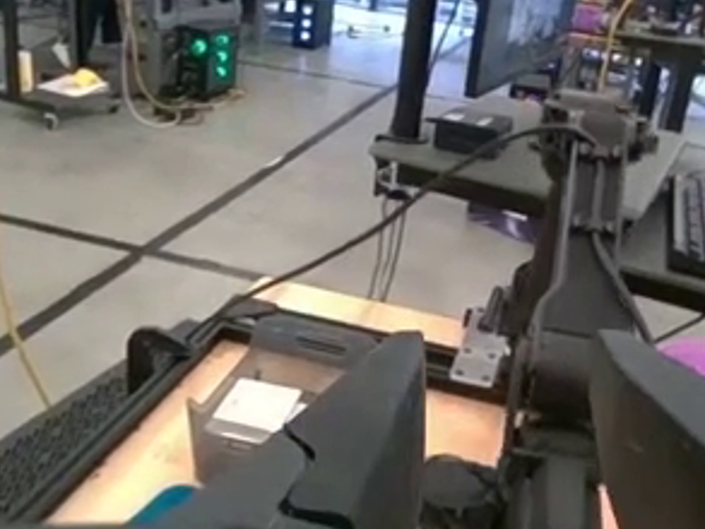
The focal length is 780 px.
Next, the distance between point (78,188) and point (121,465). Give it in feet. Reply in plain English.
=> Roughly 10.7 ft in a straight line.
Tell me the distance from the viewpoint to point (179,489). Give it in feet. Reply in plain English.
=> 2.1 ft from the camera.
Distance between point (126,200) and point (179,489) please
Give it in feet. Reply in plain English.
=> roughly 10.5 ft
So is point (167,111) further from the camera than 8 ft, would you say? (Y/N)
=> Y
